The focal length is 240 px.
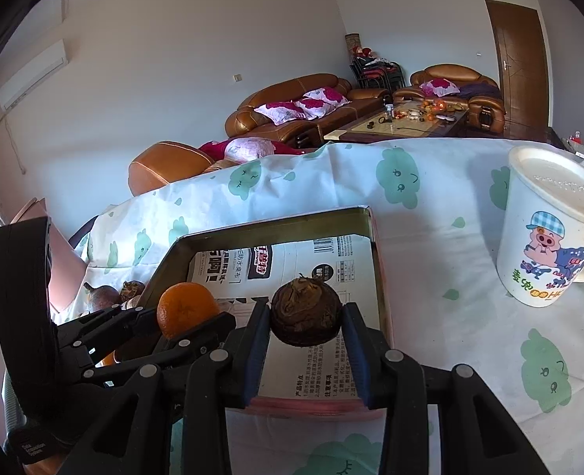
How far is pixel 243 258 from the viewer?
0.806ft

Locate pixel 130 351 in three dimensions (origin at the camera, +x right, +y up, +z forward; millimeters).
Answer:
(-138, -93, 153)

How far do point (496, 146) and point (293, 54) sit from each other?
355.4cm

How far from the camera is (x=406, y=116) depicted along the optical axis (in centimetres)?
154.1

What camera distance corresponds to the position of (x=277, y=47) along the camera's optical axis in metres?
2.534

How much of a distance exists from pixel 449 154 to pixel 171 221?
36.7cm

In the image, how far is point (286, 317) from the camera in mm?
109

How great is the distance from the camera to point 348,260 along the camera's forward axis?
0.209 meters

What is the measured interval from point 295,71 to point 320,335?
142.74 inches

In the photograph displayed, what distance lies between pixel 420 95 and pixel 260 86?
208.4 cm

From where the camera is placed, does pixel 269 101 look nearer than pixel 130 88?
No

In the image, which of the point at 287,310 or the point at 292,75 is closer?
the point at 287,310

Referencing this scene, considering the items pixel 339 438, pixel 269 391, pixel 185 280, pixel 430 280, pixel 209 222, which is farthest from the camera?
pixel 209 222

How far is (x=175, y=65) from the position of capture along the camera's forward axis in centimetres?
184.4

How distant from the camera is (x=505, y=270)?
13.2 cm

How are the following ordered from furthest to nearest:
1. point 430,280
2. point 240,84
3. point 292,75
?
point 292,75 > point 240,84 > point 430,280

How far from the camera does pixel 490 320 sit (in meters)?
0.122

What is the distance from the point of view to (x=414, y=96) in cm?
252.4

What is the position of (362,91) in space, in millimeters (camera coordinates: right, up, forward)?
(966, 2085, 2894)

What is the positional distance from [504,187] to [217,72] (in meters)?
2.925

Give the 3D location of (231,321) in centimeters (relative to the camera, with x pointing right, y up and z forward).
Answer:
(-4.3, -5.8, 15.8)

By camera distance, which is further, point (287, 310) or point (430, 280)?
point (430, 280)

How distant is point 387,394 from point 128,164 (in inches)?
102.05
